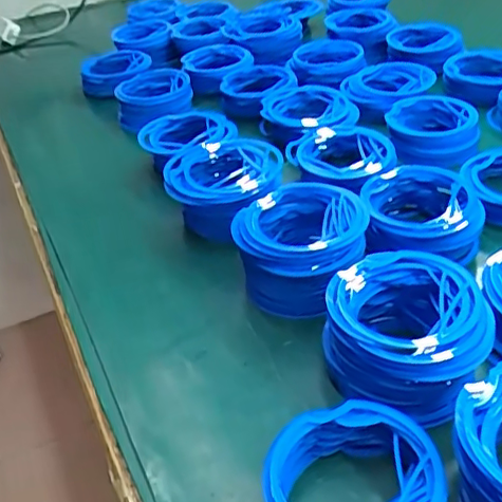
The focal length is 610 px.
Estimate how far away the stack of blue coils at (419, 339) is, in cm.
42.2
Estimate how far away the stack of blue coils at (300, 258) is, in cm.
50.7
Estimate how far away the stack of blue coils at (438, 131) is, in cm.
70.4
